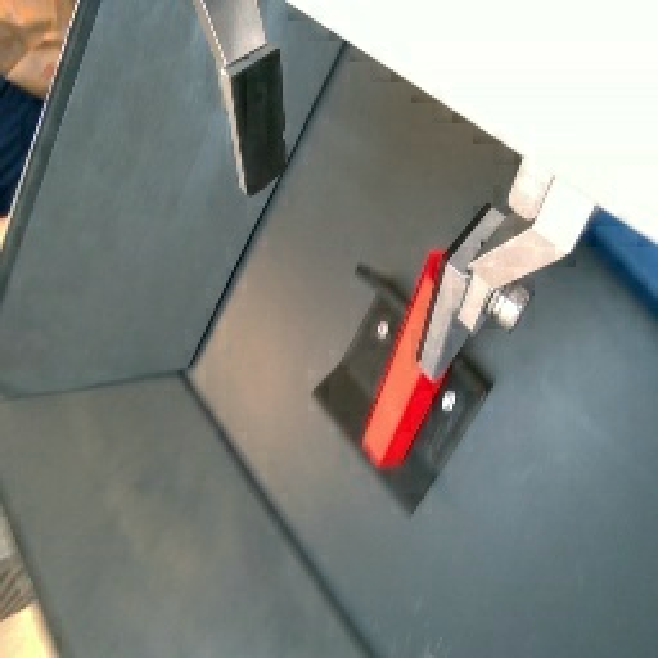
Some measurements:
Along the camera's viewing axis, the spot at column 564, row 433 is 31.6 cm out.
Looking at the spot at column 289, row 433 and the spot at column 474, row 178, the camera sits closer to the spot at column 474, row 178.
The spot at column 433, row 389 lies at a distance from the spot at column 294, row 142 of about 25.3 cm.
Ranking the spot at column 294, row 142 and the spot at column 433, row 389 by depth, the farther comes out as the spot at column 294, row 142.
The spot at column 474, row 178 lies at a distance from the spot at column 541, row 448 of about 18.0 cm.
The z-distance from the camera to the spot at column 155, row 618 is 37.9 cm.
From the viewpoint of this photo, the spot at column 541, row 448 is 32.3 cm away.
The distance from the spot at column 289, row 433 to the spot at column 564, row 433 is 25.6 cm.
